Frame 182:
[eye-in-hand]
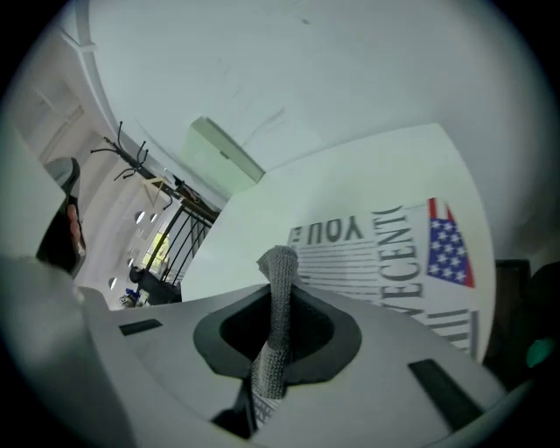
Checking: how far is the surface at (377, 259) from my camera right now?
8.7 cm
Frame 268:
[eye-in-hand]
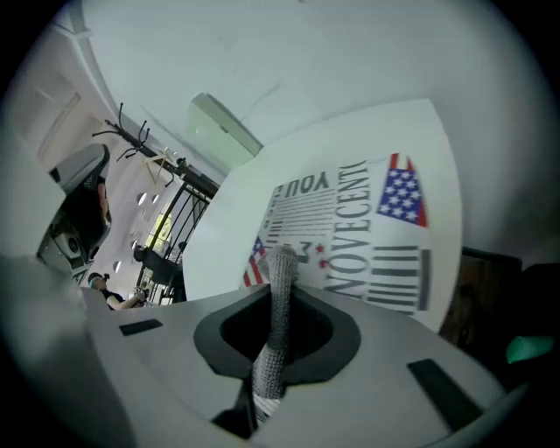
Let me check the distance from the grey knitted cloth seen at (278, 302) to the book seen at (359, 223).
8.3 cm
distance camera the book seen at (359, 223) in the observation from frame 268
9.2 cm
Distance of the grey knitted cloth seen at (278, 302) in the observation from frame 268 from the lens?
8.5 cm
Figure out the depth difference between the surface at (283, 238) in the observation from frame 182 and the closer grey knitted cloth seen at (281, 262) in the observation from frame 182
13.5 cm
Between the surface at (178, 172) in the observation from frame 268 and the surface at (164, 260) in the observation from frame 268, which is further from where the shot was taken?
The surface at (164, 260) in the observation from frame 268
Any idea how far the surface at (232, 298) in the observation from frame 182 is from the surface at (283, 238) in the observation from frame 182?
16.2 cm
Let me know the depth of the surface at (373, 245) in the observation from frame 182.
9.5 cm
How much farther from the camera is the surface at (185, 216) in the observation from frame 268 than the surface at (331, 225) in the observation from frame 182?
264.9 cm
